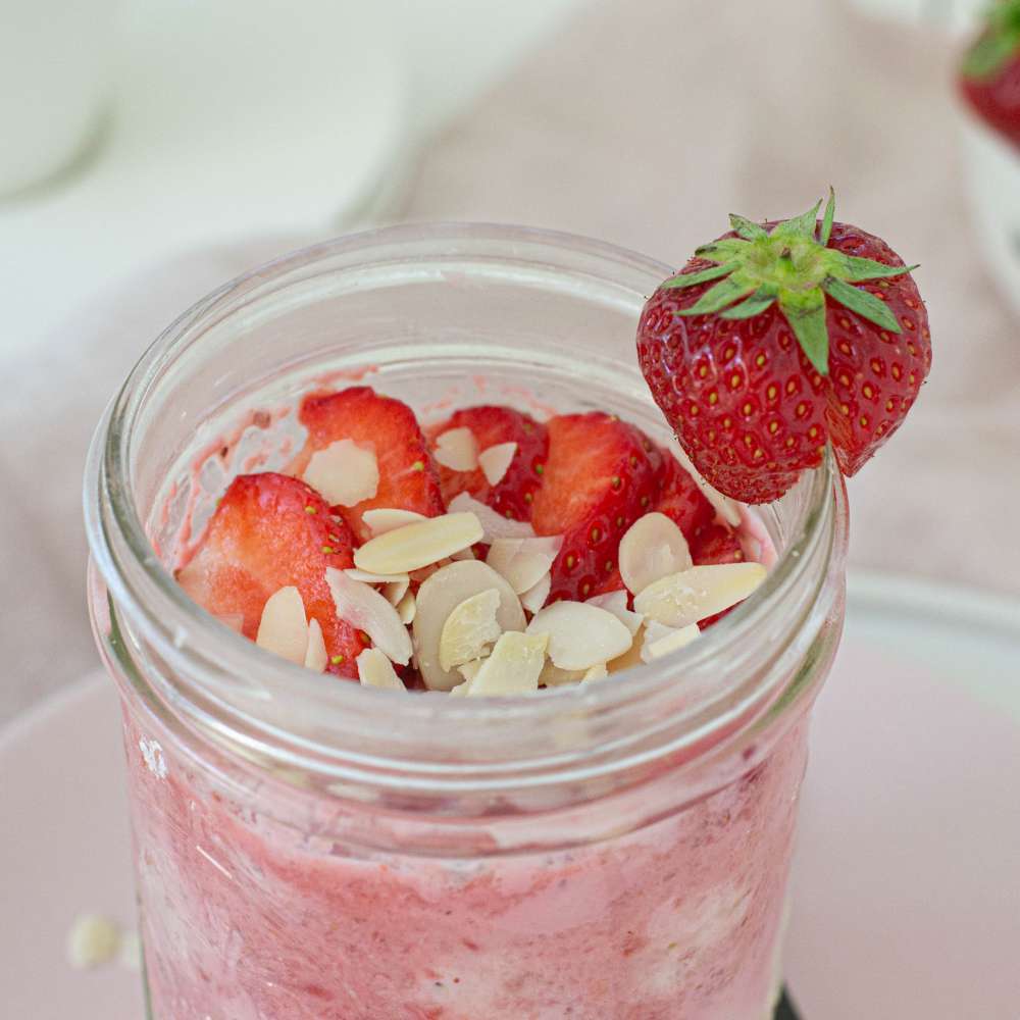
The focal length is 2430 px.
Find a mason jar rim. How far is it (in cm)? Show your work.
Pixel: (360, 703)
Edges: (85, 509), (809, 606)
Size in pixels = sqrt((809 - 85)^2 + (606 - 509)^2) = 730 px
True size: about 8.0 cm
Distance from the camera = focal length * true size / size in pixels = 2430 * 8.0 / 730 = 26.6 cm
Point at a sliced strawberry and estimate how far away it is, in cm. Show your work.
Pixel: (273, 559)
Edges: (220, 500), (359, 651)
Size in pixels = sqrt((359 - 220)^2 + (651 - 500)^2) = 205 px
True size: about 2.6 cm
Distance from the camera = focal length * true size / size in pixels = 2430 * 2.6 / 205 = 30.8 cm
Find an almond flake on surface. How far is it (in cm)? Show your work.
Pixel: (699, 593)
Edges: (636, 610), (766, 572)
Size in pixels = sqrt((766 - 636)^2 + (610 - 572)^2) = 135 px
True size: about 1.6 cm
Distance from the camera = focal length * true size / size in pixels = 2430 * 1.6 / 135 = 28.8 cm
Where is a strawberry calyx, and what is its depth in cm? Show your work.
Pixel: (788, 278)
Edges: (666, 281), (915, 268)
Size in pixels = sqrt((915 - 666)^2 + (281 - 268)^2) = 249 px
True size: about 2.8 cm
Distance from the camera = focal length * true size / size in pixels = 2430 * 2.8 / 249 = 27.3 cm
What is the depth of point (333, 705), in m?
0.254
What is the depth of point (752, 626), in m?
0.261
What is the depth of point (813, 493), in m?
0.274
